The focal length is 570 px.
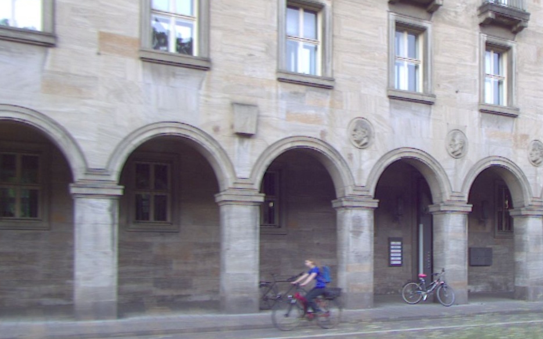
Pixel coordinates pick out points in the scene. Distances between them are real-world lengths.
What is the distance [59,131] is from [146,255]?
516cm

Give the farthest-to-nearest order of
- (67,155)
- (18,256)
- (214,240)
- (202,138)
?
(214,240) > (18,256) > (202,138) > (67,155)

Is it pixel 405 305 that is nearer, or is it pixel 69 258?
pixel 405 305

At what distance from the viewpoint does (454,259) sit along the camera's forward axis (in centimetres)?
1816

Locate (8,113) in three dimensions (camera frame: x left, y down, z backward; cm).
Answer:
(587, -116, -1428)

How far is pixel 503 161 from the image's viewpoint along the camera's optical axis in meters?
19.3

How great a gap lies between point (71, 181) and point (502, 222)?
18.5m

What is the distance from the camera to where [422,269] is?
2138cm

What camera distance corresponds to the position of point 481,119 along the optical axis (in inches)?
753

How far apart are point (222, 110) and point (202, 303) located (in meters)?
5.30

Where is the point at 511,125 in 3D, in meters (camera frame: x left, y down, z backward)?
(-8.50, -1.56, -19.58)

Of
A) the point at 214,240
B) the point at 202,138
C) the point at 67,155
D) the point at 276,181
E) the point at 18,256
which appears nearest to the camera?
the point at 67,155

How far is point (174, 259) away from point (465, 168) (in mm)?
9975

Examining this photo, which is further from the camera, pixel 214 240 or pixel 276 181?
pixel 276 181

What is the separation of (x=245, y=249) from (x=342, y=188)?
3.50 m

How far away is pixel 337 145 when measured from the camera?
17103 mm

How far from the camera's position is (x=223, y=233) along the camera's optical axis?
15.6 m

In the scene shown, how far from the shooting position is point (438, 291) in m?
18.0

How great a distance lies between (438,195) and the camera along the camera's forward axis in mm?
18420

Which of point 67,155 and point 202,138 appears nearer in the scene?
point 67,155

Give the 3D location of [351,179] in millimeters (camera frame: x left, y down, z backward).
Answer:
(-2415, 274, -17111)

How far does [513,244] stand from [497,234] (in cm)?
350

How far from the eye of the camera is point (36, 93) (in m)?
14.5
